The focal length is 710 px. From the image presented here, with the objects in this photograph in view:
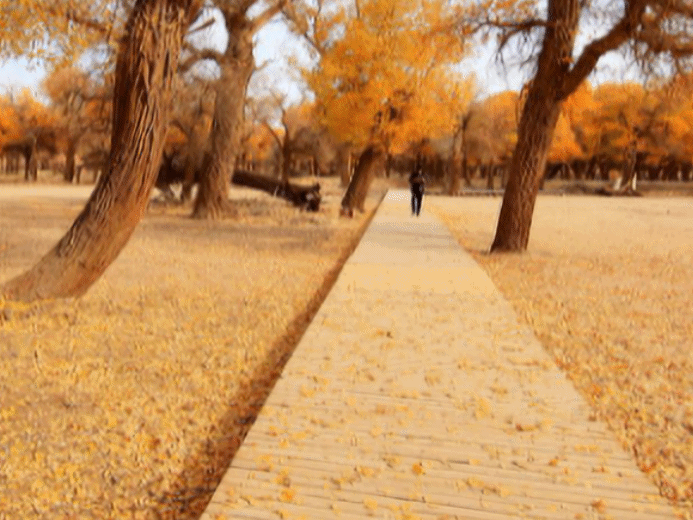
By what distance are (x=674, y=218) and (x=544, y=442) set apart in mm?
26658

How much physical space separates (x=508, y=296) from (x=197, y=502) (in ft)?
24.0

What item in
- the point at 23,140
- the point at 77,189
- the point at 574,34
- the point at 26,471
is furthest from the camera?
the point at 23,140

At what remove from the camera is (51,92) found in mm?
32559

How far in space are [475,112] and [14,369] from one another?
46810 mm

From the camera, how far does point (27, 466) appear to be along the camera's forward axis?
4041 millimetres

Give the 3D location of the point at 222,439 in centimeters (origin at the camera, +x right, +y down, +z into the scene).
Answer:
(-91, 126, 487)

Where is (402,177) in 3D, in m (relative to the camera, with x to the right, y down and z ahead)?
(5.15, -9.16, 82.73)

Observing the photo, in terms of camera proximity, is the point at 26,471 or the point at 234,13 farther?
the point at 234,13

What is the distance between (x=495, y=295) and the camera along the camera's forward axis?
978 centimetres

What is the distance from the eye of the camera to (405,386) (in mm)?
5658

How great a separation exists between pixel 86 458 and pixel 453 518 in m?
2.24

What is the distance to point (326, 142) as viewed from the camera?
42.1m

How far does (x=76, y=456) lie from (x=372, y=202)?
3022cm

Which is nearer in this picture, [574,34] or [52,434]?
[52,434]

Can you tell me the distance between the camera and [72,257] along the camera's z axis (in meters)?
7.82

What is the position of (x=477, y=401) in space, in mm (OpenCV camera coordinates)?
(863, 1029, 5431)

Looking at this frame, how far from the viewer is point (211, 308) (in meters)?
8.82

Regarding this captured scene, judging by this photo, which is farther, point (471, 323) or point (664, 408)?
point (471, 323)

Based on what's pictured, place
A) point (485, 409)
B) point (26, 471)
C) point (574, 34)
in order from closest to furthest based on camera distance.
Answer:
point (26, 471) → point (485, 409) → point (574, 34)

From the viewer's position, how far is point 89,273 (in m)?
7.90

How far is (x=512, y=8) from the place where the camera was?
14.4m

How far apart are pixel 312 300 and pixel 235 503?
6301 mm
